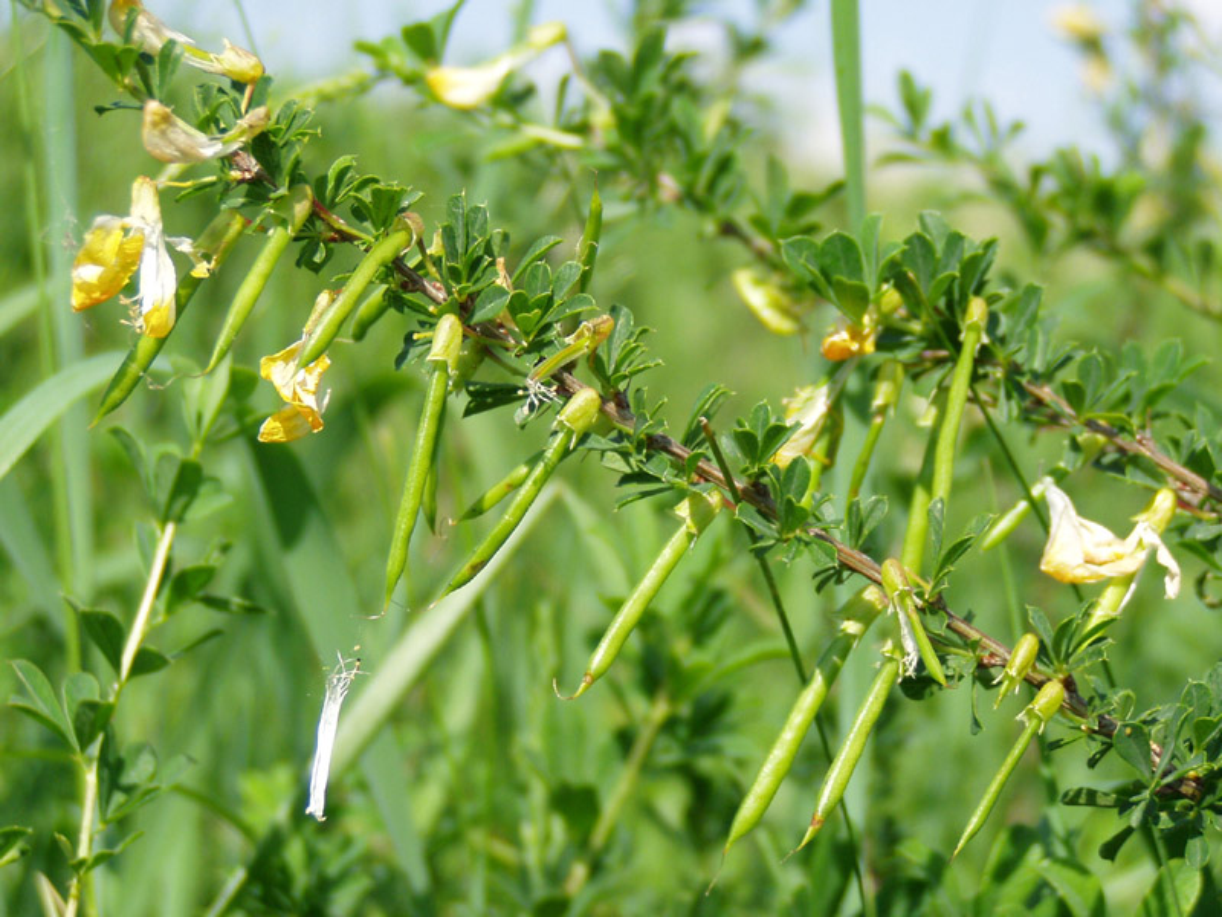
Give me a length estimate for the wispy white tuft.
A) 34 millimetres B) 20 millimetres
B) 20 millimetres
Give an estimate of the overall length of the slender seed pod seen at column 422, row 443.
A) 34 millimetres B) 48 millimetres
A) 34 millimetres
How far would I have to move to get from the yellow flower seen at column 129, row 255 to the slender seed pod seen at column 422, row 443 in a straight line?
A) 20 millimetres B) 9 millimetres C) 44 millimetres D) 4 millimetres
C) 44 millimetres
